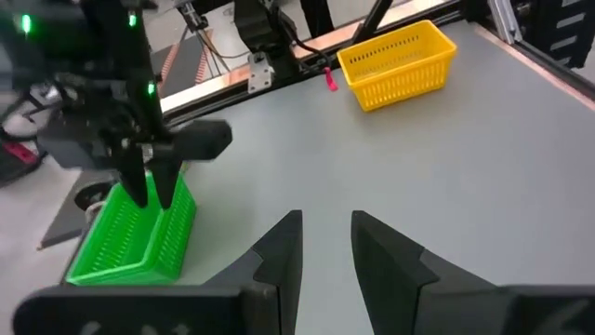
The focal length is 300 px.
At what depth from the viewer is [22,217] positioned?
2.500 m

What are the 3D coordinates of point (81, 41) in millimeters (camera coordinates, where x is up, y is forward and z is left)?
(99, 228, 168)

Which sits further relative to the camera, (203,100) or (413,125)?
(203,100)

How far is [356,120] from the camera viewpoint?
18.96 inches

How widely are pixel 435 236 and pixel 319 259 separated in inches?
5.05

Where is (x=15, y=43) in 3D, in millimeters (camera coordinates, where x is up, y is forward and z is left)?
(83, 196, 187)

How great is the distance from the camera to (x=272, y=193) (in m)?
0.439

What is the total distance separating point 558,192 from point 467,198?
0.274 ft

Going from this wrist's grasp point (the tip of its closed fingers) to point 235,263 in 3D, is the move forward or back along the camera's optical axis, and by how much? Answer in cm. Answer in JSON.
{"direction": "back", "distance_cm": 4.3}

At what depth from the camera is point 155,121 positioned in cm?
29.6

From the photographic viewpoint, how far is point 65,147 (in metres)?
0.241

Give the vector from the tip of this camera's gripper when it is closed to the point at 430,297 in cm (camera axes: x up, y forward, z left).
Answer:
(-0.4, -5.5, -1.4)

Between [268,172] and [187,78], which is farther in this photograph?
[187,78]

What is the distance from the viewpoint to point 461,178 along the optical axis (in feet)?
1.151

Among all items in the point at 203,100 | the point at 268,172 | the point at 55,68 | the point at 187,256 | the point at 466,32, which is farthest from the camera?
the point at 203,100

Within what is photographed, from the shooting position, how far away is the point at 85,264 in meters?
0.373

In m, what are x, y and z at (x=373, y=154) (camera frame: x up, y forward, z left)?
(0.023, 0.423, -0.103)

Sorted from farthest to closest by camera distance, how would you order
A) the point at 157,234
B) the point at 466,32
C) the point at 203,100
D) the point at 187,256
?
1. the point at 203,100
2. the point at 466,32
3. the point at 187,256
4. the point at 157,234

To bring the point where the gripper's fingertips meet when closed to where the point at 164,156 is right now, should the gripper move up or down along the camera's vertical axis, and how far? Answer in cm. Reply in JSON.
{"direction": "up", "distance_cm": 3.2}

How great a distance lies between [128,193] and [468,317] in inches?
14.71

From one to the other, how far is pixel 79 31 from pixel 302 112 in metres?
0.362

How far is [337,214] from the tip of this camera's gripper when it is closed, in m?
0.272

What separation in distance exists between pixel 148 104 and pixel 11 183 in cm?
387.8

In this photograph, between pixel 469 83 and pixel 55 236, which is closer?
pixel 469 83

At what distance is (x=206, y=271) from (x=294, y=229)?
34.1cm

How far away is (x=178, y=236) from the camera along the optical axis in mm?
407

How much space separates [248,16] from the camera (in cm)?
51.1
